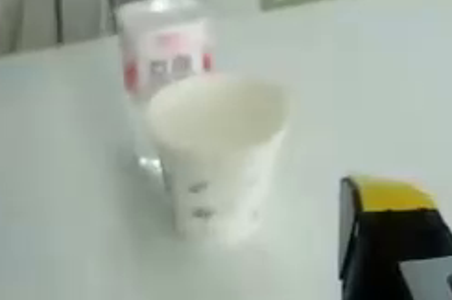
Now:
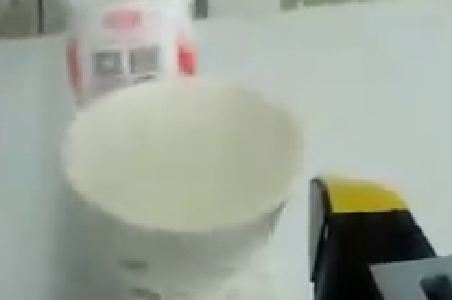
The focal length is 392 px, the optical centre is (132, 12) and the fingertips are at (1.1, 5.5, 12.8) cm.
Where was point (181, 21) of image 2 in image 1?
[205, 36]
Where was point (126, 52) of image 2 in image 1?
[170, 61]
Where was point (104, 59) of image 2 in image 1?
[156, 67]
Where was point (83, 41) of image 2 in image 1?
[141, 55]
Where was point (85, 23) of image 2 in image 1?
[141, 42]
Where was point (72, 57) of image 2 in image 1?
[130, 67]
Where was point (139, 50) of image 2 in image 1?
[178, 59]
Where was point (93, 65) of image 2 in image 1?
[149, 71]
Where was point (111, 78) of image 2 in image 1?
[161, 79]
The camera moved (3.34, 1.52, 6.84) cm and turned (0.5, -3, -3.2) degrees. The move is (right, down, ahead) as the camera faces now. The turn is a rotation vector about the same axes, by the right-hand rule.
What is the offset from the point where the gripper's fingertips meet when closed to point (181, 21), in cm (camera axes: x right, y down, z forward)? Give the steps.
Same point in image 1: (205, 36)
Lens distortion: small
Corrected for the turn = (205, 36) rotated by (-0.5, 3, 3.2) degrees = (225, 44)
Parallax in x = 225 - 181 = 44 px
Pixels from centre = 225 - 132 = 93 px
Depth = (focal length · move right - pixels from centre · move ahead) / parallax = (392 · 3.34 - 93 · 6.84) / 44 = (1309.28 - 636.12) / 44 = 673.16 / 44 = 15.3 cm
Right of the camera = (x - centre x) · depth / focal length = (181 - 132) · 15.3 / 392 = 1.9 cm
Down from the camera = (y - centre y) · depth / focal length = (21 - 12) · 15.3 / 392 = 0.4 cm
Offset = (right, down, depth) - fingertips = (1.9, 0.4, 15.3) - (1.1, 5.5, 12.8) = (0.8, -5.1, 2.5) cm
Between the fingers? no
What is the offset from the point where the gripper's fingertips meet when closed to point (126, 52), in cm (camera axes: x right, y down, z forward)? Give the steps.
Same point in image 1: (170, 61)
Lens distortion: small
Corrected for the turn = (170, 61) rotated by (-0.5, 3, 3.2) degrees = (188, 67)
Parallax in x = 188 - 126 = 62 px
Pixels from centre = 188 - 132 = 56 px
Depth = (focal length · move right - pixels from centre · move ahead) / parallax = (392 · 3.34 - 56 · 6.84) / 62 = (1309.28 - 383.04) / 62 = 926.24 / 62 = 14.9 cm
Right of the camera = (x - centre x) · depth / focal length = (126 - 132) · 14.9 / 392 = -0.2 cm
Down from the camera = (y - centre y) · depth / focal length = (52 - 12) · 14.9 / 392 = 1.5 cm
Offset = (right, down, depth) - fingertips = (-0.2, 1.5, 14.9) - (1.1, 5.5, 12.8) = (-1.3, -4.0, 2.1) cm
Between the fingers? no
